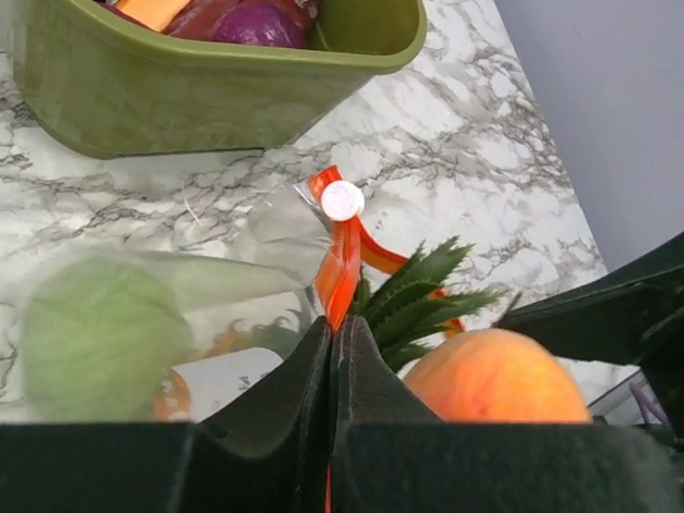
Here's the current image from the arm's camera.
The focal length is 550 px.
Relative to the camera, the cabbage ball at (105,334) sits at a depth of 14.7 in.
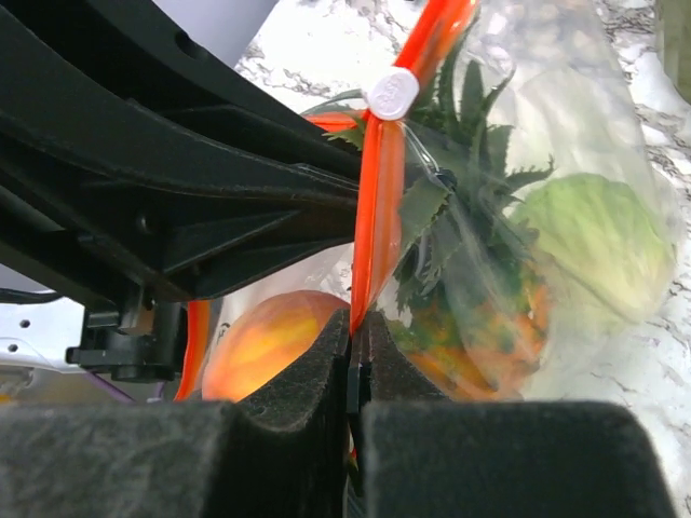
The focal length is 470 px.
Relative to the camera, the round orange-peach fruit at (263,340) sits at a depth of 7.3 in.
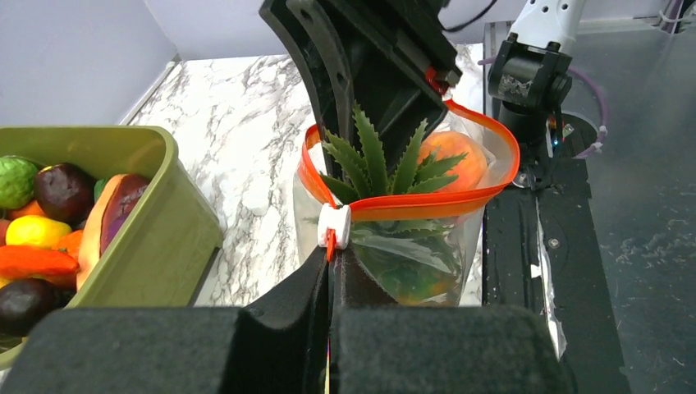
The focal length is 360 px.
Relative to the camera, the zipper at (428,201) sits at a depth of 5.9 in.
